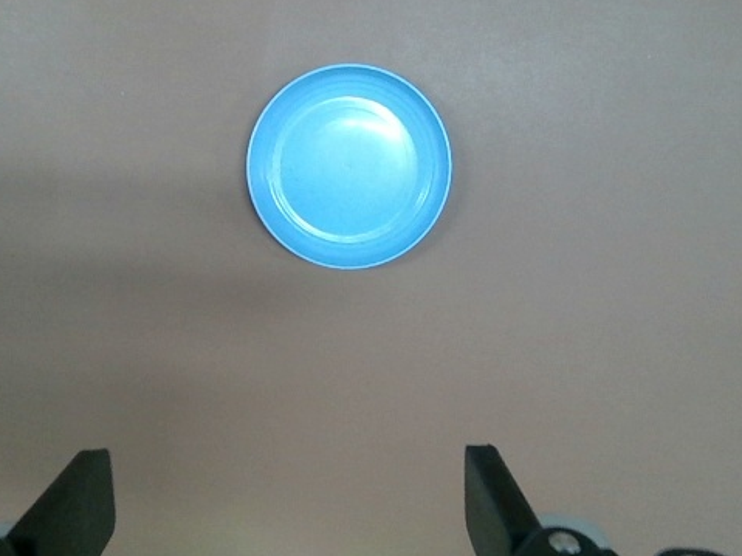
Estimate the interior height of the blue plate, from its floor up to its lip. 0.5 inches.
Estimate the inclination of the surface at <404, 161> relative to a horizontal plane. 1°.
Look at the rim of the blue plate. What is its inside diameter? 7.2 inches.
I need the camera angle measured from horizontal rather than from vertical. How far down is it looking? 75°.
